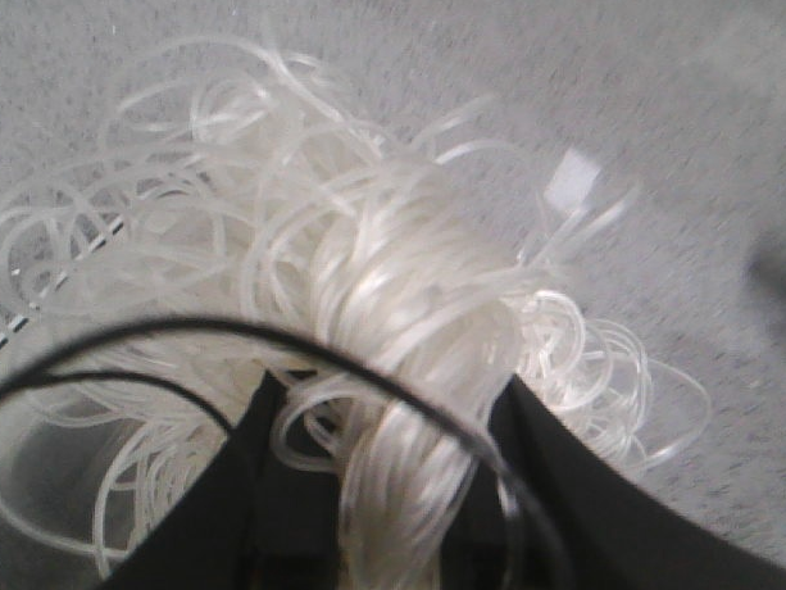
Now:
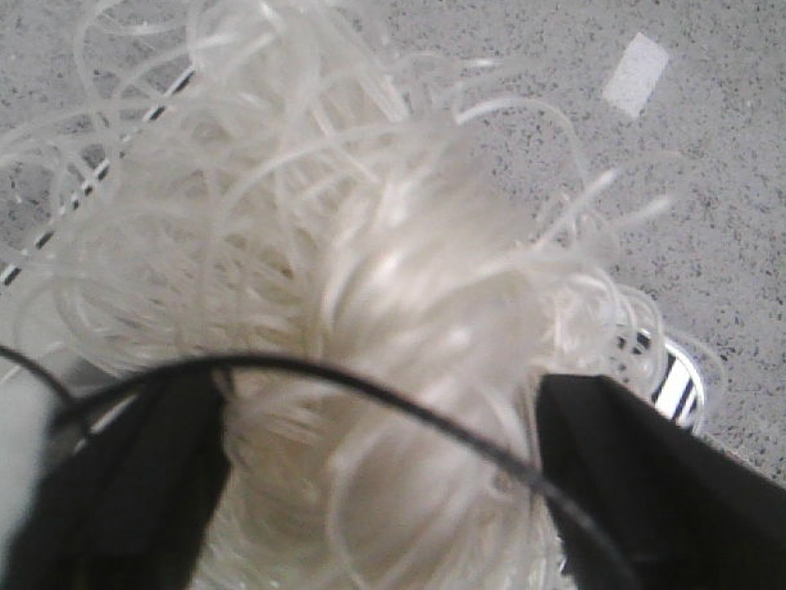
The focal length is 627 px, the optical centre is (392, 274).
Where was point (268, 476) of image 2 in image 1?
hidden
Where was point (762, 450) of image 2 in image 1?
hidden
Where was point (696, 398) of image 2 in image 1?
hidden
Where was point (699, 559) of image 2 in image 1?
on the gripper
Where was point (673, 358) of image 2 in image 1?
hidden
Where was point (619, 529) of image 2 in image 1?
on the gripper
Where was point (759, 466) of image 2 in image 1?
hidden
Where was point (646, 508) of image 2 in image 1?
on the gripper
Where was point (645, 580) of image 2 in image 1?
on the gripper
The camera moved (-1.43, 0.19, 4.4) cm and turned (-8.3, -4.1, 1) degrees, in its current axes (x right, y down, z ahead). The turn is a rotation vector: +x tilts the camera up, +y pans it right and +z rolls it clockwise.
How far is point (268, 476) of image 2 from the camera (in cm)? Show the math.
Same point in image 1: hidden, so can't triangulate
Estimated depth ≈ 10.6 cm
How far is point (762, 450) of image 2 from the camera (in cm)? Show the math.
Same point in image 1: hidden, so can't triangulate
Estimated depth ≈ 23.9 cm
